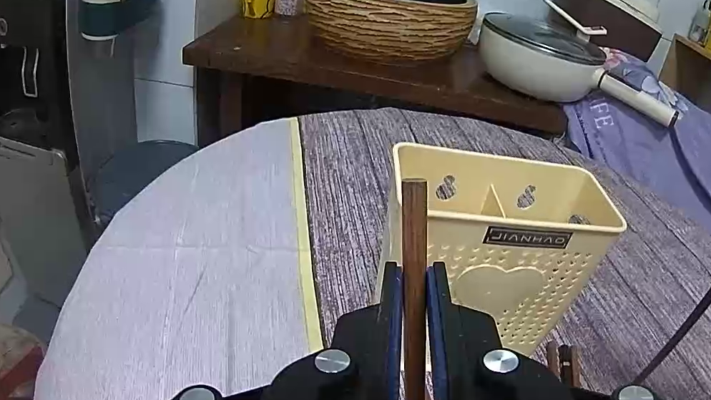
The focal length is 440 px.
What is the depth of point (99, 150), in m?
0.783
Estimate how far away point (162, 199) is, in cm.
40.4
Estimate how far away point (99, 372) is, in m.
0.231
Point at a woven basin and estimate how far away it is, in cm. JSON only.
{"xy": [378, 17], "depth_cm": 80.1}
